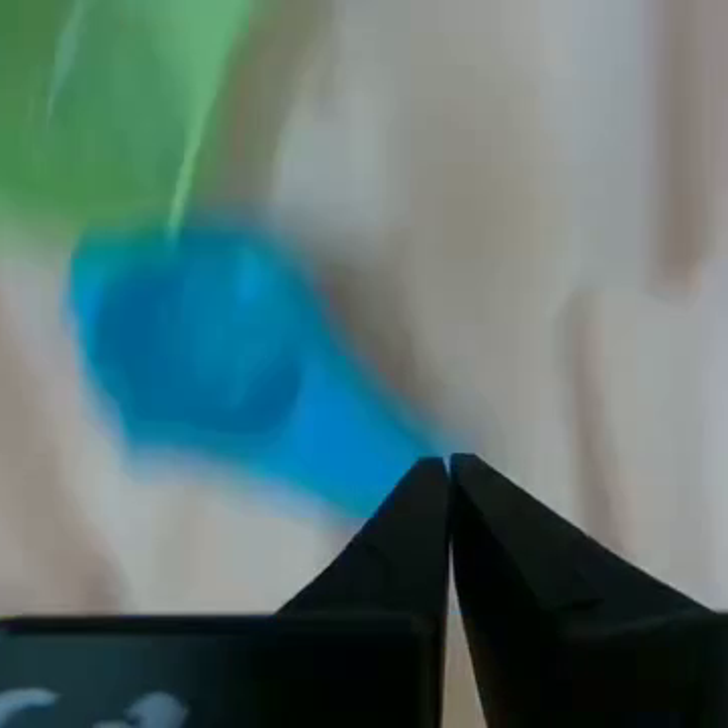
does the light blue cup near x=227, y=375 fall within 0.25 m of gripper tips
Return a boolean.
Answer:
true
